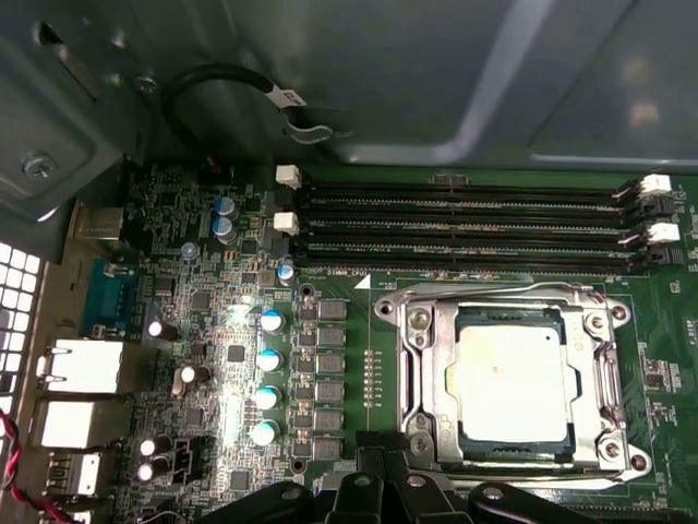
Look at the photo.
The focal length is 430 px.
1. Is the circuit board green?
Yes, the circuit board is green.
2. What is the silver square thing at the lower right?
A CPU in its socket
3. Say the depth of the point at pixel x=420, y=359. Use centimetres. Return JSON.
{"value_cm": 16.5}
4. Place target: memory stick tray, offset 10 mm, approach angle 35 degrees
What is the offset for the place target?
The offset is 10 mm.
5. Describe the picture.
A black gripper reaches into an open computer case holding a green motherboard with a CPU in a metal-framed socket, black memory slots and various ports.
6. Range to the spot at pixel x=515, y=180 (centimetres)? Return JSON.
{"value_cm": 18.7}
